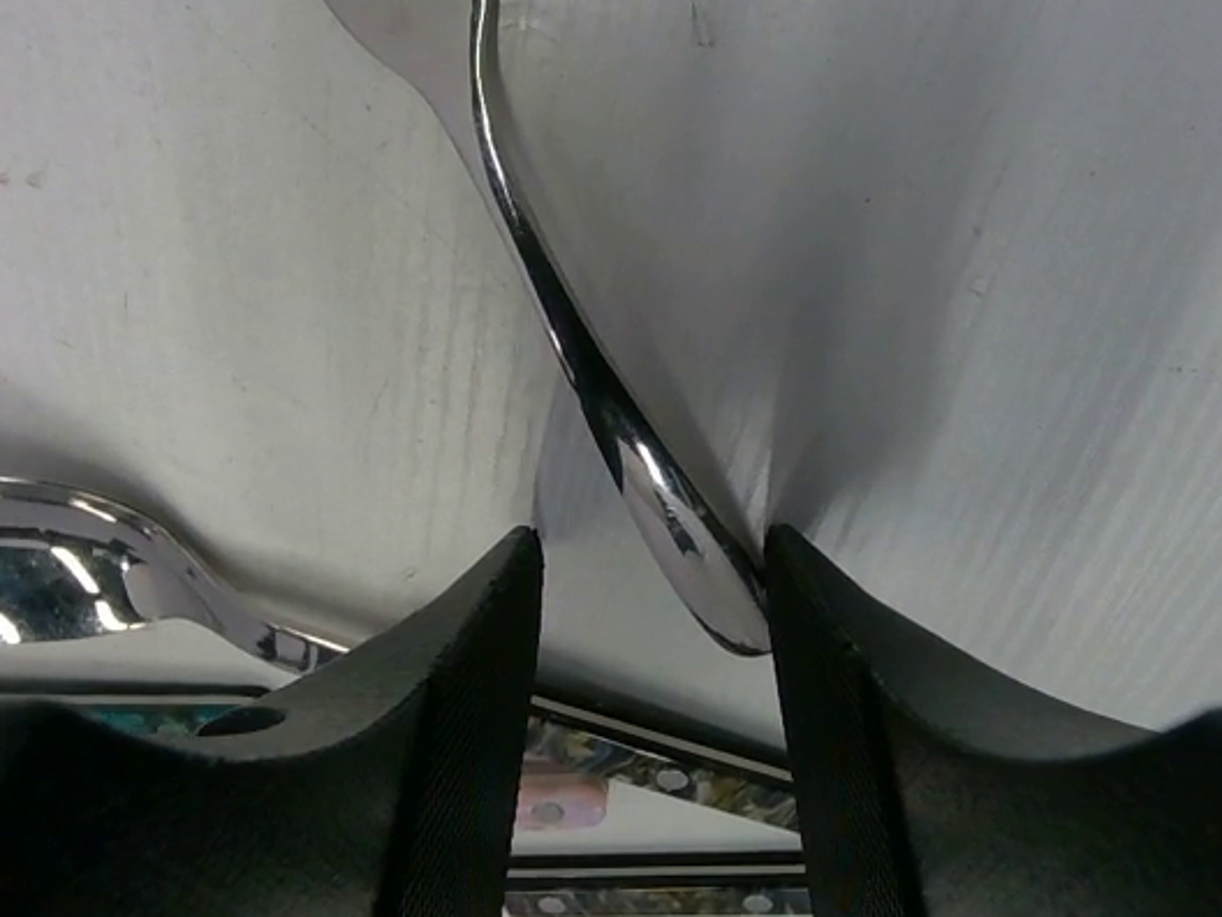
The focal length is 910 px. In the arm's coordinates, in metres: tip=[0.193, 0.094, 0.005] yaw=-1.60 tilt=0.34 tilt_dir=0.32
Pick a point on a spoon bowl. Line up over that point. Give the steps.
Spoon bowl: pixel (12, 575)
Where the gripper would land: (657, 533)
Gap right in the image ≈ -0.099 m
Gap up in the image ≈ 0.001 m
Image right, in the arm's axes = (cos(yaw), sin(yaw)) = (cos(-1.60), sin(-1.60)) = (-0.029, -1.000)
Image up, in the arm's axes = (-sin(yaw), cos(yaw)) = (1.000, -0.029)
Move = gap right × image right + gap up × image up = -0.099 × (-0.029, -1.000) + 0.001 × (1.000, -0.029) = (0.004, 0.099) m
Goal = tip + move = (0.193, 0.094) + (0.004, 0.099) = (0.197, 0.193) m
Length of the move = √(0.004² + 0.099²) = 0.099 m
Lined up to begin with (within 0.02 m)? 0.099 ≥ 0.02, so no
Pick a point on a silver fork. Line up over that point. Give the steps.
Silver fork: pixel (514, 202)
Where the gripper would land: (657, 533)
Gap right in the image ≈ -0.019 m
Gap up in the image ≈ 0.055 m
Image right, in the arm's axes = (cos(yaw), sin(yaw)) = (cos(-1.60), sin(-1.60)) = (-0.029, -1.000)
Image up, in the arm's axes = (-sin(yaw), cos(yaw)) = (1.000, -0.029)
Move = gap right × image right + gap up × image up = -0.019 × (-0.029, -1.000) + 0.055 × (1.000, -0.029) = (0.056, 0.017) m
Goal = tip + move = (0.193, 0.094) + (0.056, 0.017) = (0.249, 0.111) m
Length of the move = √(0.056² + 0.017²) = 0.059 m
Lined up to begin with (within 0.02 m)? 0.059 ≥ 0.02, so no
